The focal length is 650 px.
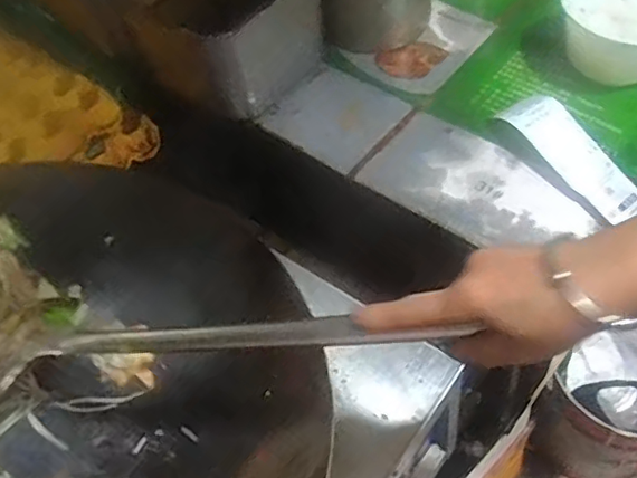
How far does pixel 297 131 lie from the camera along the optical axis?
0.688 metres

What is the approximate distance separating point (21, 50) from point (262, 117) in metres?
0.380

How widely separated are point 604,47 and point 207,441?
0.535 m

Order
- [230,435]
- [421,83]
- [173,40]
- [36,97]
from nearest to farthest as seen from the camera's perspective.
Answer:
1. [230,435]
2. [173,40]
3. [421,83]
4. [36,97]

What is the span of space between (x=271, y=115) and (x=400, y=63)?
0.170 meters

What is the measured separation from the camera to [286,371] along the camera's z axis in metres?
0.549

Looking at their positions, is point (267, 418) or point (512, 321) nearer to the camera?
point (512, 321)

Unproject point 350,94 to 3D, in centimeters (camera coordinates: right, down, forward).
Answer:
(3.7, -16.3, 72.8)

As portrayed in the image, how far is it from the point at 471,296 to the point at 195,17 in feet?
1.840

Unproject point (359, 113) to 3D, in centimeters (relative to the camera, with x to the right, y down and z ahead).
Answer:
(4.6, -13.8, 70.9)

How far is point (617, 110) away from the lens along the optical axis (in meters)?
0.655

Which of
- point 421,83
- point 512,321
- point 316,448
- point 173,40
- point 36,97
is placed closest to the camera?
point 512,321

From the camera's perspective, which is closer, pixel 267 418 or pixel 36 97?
pixel 267 418

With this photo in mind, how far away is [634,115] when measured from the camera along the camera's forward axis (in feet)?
2.136

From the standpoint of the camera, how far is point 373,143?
2.227ft

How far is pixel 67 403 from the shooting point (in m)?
0.567

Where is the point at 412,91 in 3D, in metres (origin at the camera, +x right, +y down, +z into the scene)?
(0.107, -0.167, 0.722)

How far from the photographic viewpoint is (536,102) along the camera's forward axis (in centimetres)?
64.3

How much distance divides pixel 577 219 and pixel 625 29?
21.7 cm

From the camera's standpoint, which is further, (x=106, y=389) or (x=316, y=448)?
(x=106, y=389)

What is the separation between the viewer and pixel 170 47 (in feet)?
2.149

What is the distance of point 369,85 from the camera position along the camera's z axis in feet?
2.417

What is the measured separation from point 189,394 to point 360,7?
1.469 ft
